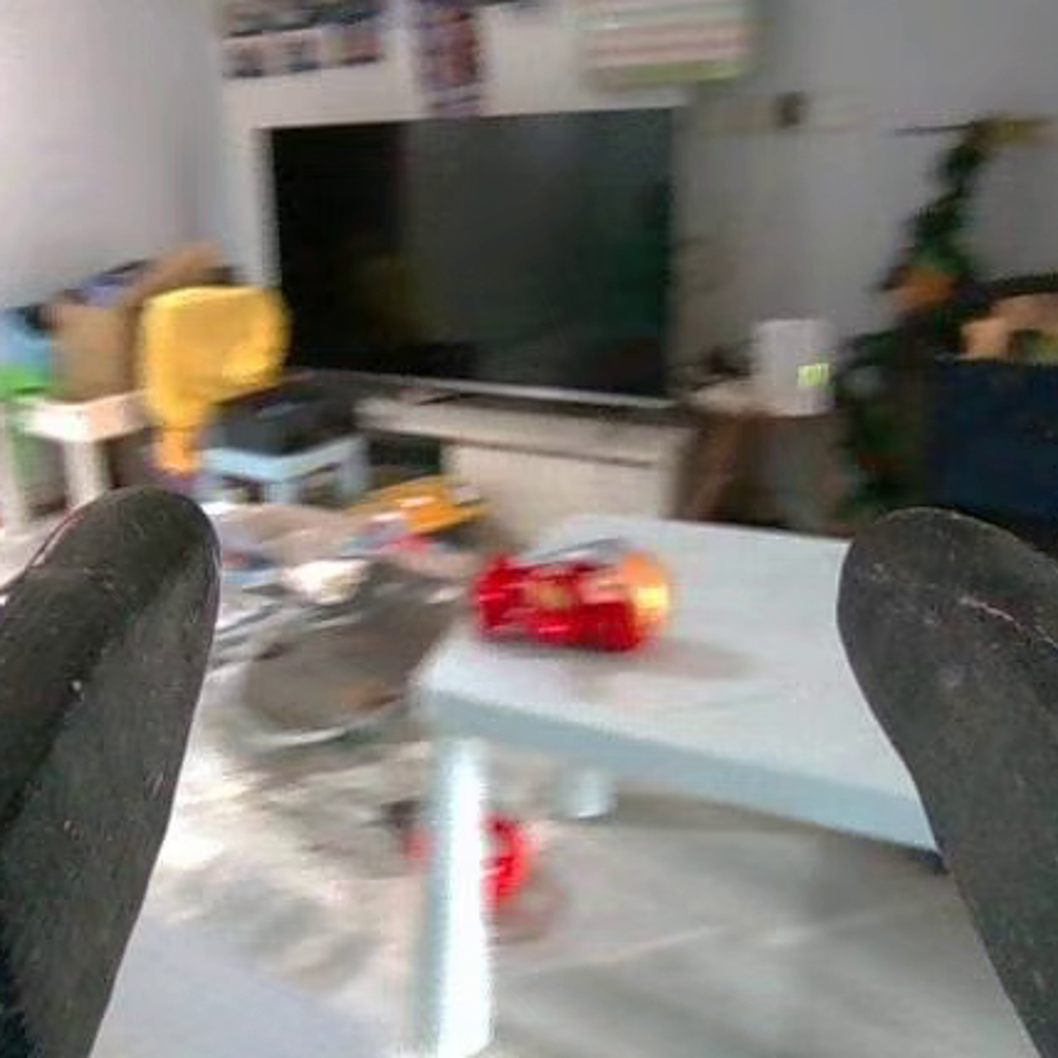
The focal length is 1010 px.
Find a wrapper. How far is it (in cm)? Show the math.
Pixel: (572, 596)
Endpoints: (470, 596), (671, 596)
Size in the image = 671 - 470 = 201 px
Real size ≈ 19.9 cm
Distance from the camera = focal length * real size / size in the image = 1010 * 19.9 / 201 = 100.0 cm
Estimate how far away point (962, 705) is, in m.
0.081
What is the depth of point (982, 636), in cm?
7.9
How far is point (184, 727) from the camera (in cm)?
9.2
